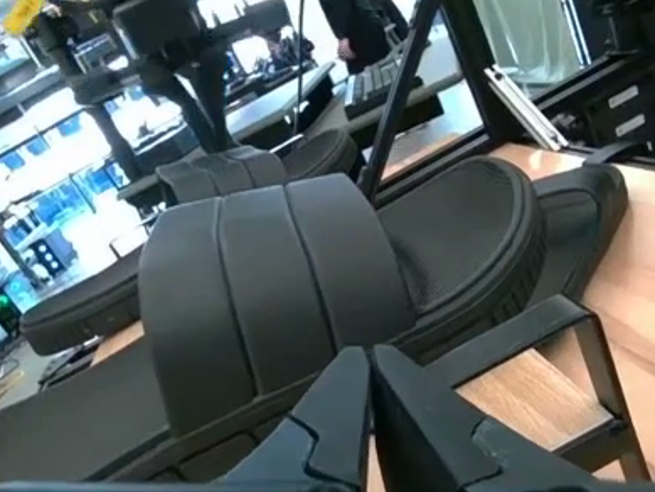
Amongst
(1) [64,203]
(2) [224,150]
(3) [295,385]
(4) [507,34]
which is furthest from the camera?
(1) [64,203]

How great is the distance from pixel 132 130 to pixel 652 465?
4.026ft

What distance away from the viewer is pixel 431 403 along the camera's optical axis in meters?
0.078

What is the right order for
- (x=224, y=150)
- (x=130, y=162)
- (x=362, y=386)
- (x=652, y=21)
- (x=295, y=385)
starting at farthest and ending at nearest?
(x=130, y=162) > (x=652, y=21) > (x=224, y=150) > (x=295, y=385) > (x=362, y=386)

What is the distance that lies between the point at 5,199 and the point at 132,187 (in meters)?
4.235

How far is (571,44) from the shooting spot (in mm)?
3529

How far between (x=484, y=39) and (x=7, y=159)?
196.16 inches

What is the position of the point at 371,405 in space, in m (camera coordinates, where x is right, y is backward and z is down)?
(0.007, -0.087, 0.026)

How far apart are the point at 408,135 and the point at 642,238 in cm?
64.5

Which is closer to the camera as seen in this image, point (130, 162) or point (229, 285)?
point (229, 285)

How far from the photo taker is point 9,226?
474.7cm

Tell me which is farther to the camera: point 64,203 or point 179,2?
point 64,203

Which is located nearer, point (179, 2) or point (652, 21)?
point (179, 2)

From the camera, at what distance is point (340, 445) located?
0.214 ft

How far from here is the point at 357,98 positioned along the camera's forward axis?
1.108 m

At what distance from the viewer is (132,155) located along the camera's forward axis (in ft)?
4.120

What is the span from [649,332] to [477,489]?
35.2 centimetres

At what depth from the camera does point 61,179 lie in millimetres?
4829

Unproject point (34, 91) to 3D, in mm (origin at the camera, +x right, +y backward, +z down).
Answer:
(-2571, -4736, -1350)

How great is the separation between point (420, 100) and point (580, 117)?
0.317m

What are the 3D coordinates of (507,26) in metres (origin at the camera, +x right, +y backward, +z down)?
(1.254, -3.887, -1.532)

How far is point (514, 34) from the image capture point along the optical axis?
12.718 ft

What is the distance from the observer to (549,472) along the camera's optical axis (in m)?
0.060
